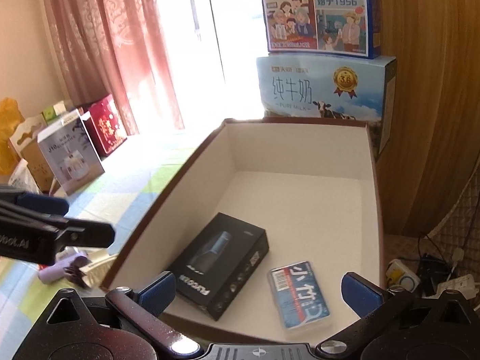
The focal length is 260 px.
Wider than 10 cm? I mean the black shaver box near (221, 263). No.
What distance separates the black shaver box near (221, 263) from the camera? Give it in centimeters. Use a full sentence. The camera is separated from the black shaver box near (221, 263) by 29.5 cm.
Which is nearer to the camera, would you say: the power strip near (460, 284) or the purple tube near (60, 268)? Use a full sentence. Of the power strip near (460, 284) and the purple tube near (60, 268), nearest the camera position is the purple tube.
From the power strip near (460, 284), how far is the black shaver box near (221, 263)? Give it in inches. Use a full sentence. A straight line from the power strip near (460, 284) to the black shaver box near (221, 263) would be 22.5 in long.
